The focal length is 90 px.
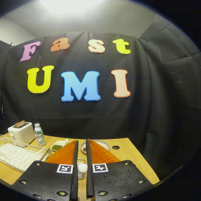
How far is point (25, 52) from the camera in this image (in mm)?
656

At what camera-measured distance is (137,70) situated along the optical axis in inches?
32.99

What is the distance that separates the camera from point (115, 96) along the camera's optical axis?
820mm

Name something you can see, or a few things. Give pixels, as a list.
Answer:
- small mesh basket (81, 161)

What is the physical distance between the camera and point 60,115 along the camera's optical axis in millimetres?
744

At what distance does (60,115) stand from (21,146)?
0.462 m

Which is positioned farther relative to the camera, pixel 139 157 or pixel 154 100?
pixel 154 100

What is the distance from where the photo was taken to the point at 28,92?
0.685m

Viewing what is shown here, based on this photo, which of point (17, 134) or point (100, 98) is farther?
point (100, 98)

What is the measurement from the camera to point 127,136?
849 mm

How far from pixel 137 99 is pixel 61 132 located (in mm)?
804

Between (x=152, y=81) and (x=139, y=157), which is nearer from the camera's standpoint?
(x=139, y=157)

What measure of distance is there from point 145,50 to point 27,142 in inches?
58.38

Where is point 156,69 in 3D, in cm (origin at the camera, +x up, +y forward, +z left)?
(34.3, 73.4, -56.8)

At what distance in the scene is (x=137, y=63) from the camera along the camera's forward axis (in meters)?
0.838

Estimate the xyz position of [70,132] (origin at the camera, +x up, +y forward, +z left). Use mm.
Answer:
(-344, 759, 264)

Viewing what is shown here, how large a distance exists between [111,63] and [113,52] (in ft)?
0.522

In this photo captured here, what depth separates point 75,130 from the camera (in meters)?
0.766
